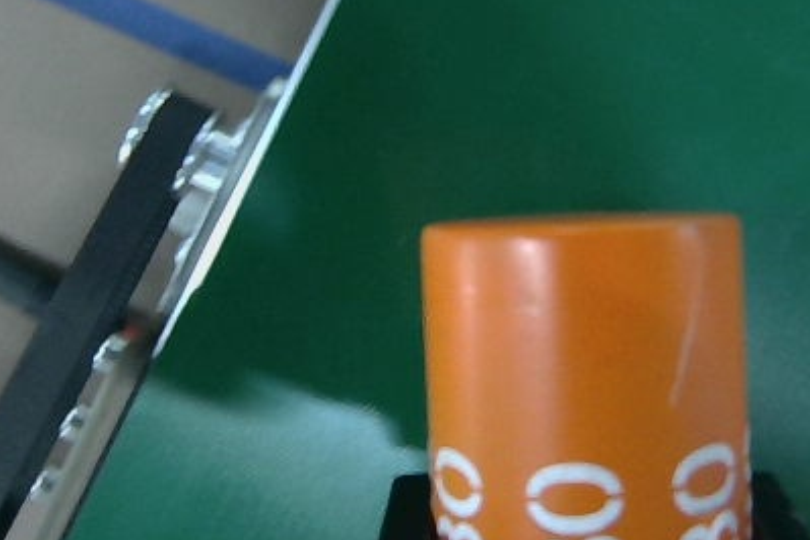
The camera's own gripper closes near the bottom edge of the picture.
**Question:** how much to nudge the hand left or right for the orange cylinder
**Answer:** Left by 0.003 meters

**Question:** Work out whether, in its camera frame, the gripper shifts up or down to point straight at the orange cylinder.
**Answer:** Up

